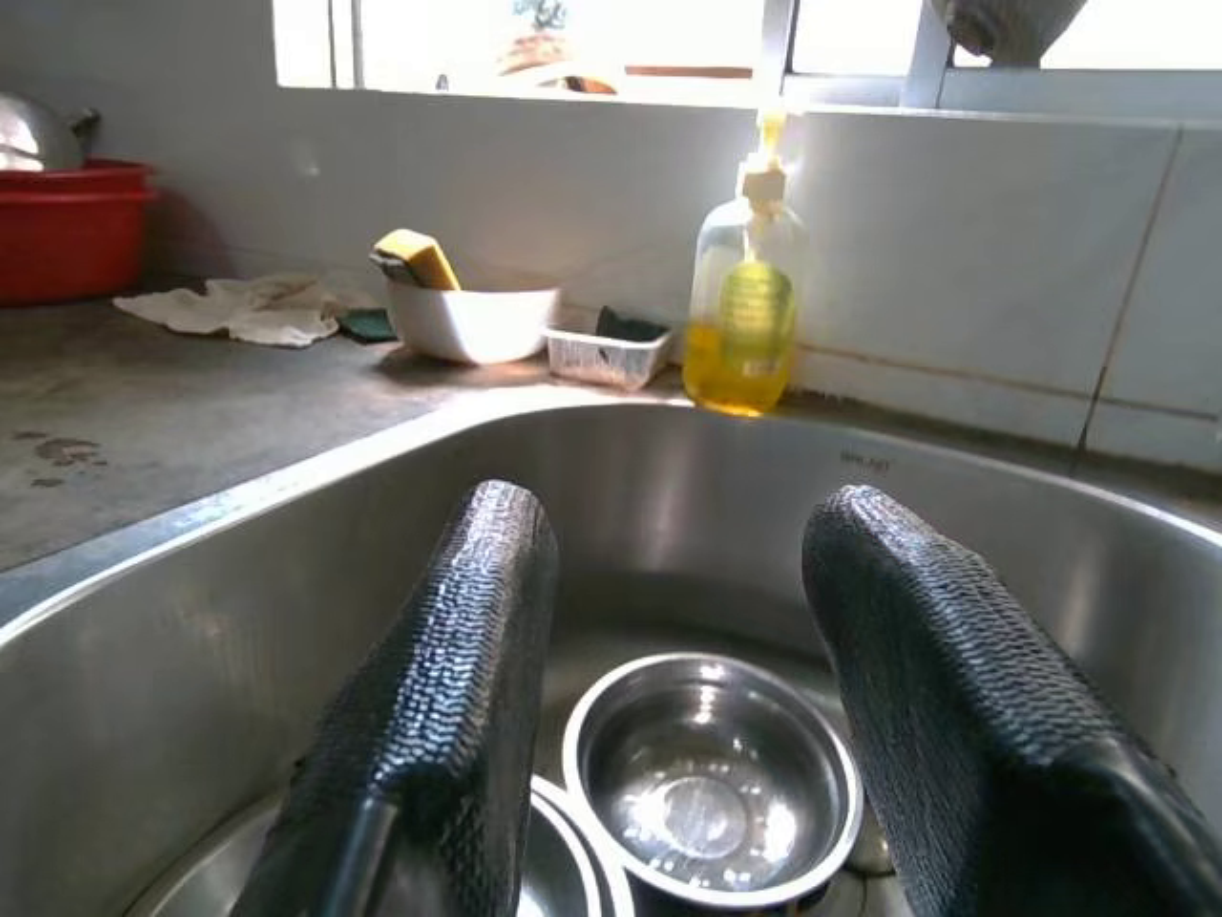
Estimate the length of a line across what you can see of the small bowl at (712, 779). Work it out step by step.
True size ≈ 16.0 cm
Edge pixels: (571, 716), (853, 843)
Size in the image = √((853 - 571)² + (843 - 716)²) = 309 px
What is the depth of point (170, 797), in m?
0.298
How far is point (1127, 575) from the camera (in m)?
0.412
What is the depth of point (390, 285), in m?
0.553
